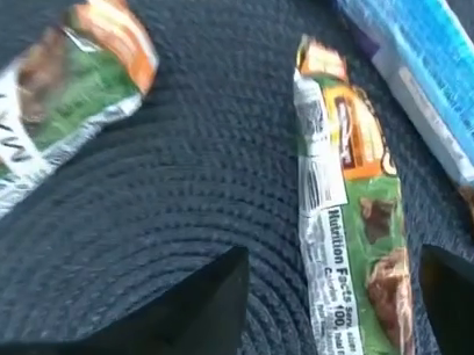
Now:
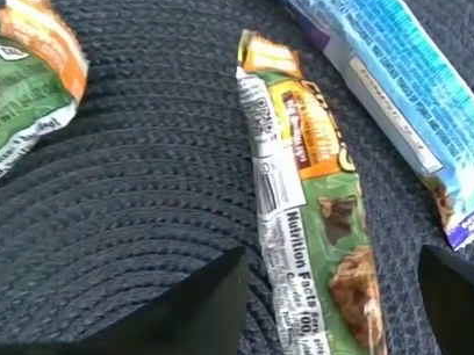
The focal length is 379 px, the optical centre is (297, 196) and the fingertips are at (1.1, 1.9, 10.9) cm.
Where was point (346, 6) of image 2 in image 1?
[399, 18]
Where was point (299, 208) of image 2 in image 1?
[340, 207]
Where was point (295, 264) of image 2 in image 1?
[334, 260]
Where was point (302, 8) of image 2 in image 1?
[357, 18]
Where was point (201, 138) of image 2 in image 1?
[250, 134]
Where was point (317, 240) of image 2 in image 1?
[356, 239]
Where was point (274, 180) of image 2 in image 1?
[320, 178]
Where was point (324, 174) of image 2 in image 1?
[367, 176]
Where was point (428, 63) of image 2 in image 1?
out of view
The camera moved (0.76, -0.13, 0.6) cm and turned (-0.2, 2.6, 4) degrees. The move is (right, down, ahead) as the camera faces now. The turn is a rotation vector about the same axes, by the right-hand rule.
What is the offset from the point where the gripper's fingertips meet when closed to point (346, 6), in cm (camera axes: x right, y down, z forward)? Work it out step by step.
Same point in image 1: (399, 18)
Lens distortion: small
Without the rotation = (399, 18) rotated by (0.2, -2.6, -4) degrees = (368, 12)
Parallax in x = 368 - 346 = 22 px
Pixels from centre = 368 - 297 = 71 px
Depth = (focal length * move right - pixels from centre * move ahead) / parallax = (379 * 0.76 - 71 * 0.6) / 22 = (288.04 - 42.6) / 22 = 245.44 / 22 = 11.2 cm
Right of the camera = (x - centre x) * depth / focal length = (346 - 297) * 11.2 / 379 = 1.4 cm
Down from the camera = (y - centre y) * depth / focal length = (6 - 196) * 11.2 / 379 = -5.6 cm
Offset = (right, down, depth) - fingertips = (1.4, -5.6, 11.2) - (1.1, 1.9, 10.9) = (0.3, -7.5, 0.3) cm
Between the fingers? no
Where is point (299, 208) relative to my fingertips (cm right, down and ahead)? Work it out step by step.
Same point in image 1: (340, 207)
Lens distortion: small
Without the rotation = (340, 207) rotated by (0.2, -2.6, -4) degrees = (323, 203)
Parallax in x = 323 - 299 = 24 px
Pixels from centre = 323 - 297 = 26 px
Depth = (focal length * move right - pixels from centre * move ahead) / parallax = (379 * 0.76 - 26 * 0.6) / 24 = (288.04 - 15.6) / 24 = 272.44 / 24 = 11.4 cm
Right of the camera = (x - centre x) * depth / focal length = (299 - 297) * 11.4 / 379 = 0.1 cm
Down from the camera = (y - centre y) * depth / focal length = (208 - 196) * 11.4 / 379 = 0.4 cm
Offset = (right, down, depth) - fingertips = (0.1, 0.4, 11.4) - (1.1, 1.9, 10.9) = (-1.0, -1.5, 0.5) cm
Between the fingers? maybe
